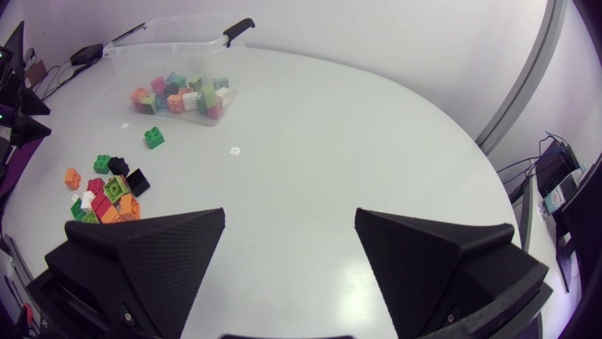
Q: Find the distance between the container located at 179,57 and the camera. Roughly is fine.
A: Roughly 27 centimeters.
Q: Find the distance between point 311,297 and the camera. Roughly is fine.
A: Roughly 23 centimeters.
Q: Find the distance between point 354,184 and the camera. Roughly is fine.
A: Roughly 35 centimeters.
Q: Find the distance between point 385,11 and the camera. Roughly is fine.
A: Roughly 49 centimeters.
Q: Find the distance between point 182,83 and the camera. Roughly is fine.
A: Roughly 31 centimeters.
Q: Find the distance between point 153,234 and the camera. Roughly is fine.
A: Roughly 5 centimeters.
